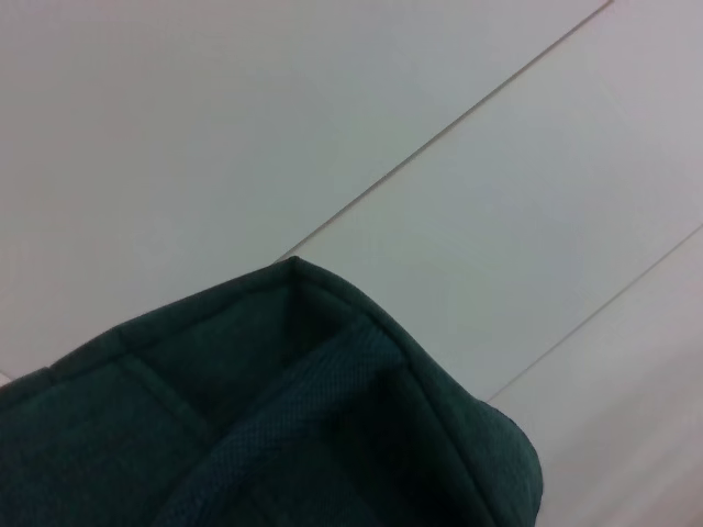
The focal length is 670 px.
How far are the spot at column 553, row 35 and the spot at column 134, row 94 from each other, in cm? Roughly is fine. ~31 cm.
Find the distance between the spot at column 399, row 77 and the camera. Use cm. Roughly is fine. ~46 cm.
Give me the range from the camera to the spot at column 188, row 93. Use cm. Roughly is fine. ~39 cm.
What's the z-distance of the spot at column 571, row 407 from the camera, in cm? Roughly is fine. ~88 cm.
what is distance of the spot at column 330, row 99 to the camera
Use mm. ~439 mm.
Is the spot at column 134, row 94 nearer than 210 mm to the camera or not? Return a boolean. False
